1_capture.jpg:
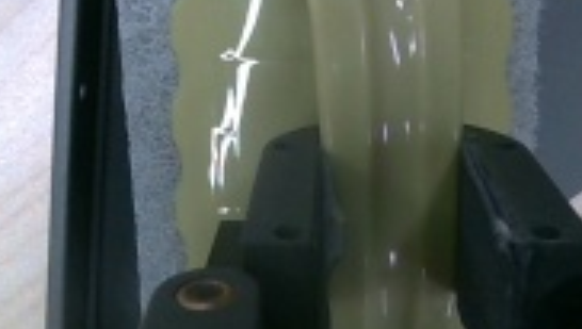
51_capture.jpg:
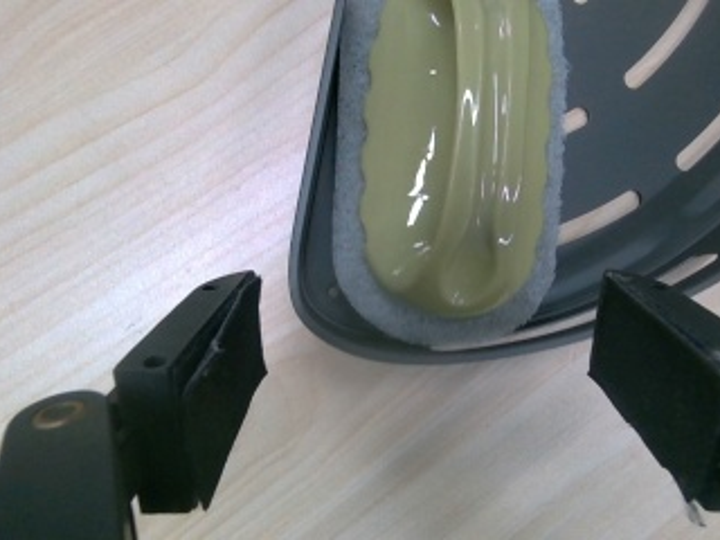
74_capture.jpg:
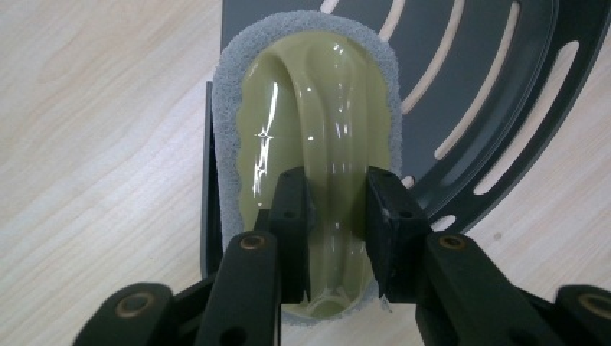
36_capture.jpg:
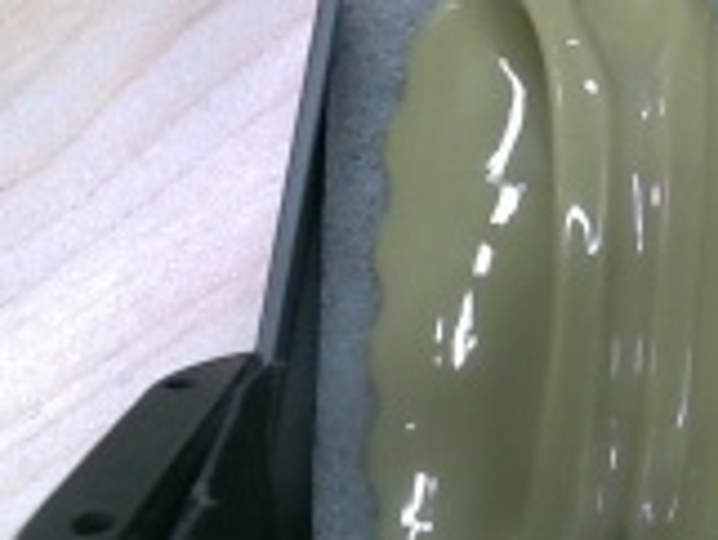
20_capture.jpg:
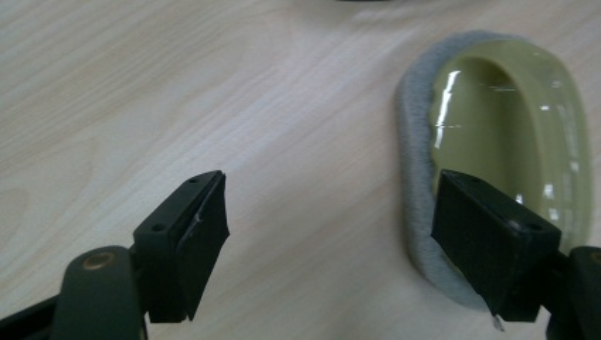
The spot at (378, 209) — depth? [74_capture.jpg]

8.4 centimeters

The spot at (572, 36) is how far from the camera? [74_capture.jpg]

19.8 centimeters

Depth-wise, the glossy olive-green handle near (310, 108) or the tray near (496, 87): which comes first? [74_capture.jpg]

The glossy olive-green handle

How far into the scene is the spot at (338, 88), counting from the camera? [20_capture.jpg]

16.8 centimeters

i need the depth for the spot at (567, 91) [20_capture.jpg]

11.5 centimeters

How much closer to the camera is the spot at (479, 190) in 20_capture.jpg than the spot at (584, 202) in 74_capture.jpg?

15.1 centimeters

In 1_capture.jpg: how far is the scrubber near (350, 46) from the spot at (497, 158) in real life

2.5 centimeters

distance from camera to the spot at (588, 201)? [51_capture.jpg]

19.3 centimeters

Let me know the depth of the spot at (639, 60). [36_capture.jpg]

13.8 centimeters

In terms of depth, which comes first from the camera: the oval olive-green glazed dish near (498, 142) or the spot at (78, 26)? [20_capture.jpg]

The oval olive-green glazed dish near (498, 142)

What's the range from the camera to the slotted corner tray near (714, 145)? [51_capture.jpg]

19.6 centimeters

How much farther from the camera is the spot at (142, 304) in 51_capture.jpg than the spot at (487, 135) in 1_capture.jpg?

8.2 centimeters

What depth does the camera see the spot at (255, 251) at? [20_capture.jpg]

16.0 centimeters

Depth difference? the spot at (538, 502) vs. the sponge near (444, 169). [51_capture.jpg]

5.1 centimeters

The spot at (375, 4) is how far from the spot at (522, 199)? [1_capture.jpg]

3.2 centimeters

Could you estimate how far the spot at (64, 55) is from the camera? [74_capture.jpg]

17.7 centimeters

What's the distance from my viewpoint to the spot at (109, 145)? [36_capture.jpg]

18.2 centimeters

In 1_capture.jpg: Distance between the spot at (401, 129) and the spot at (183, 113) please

3.5 centimeters

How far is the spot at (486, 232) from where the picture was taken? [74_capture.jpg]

22.7 centimeters

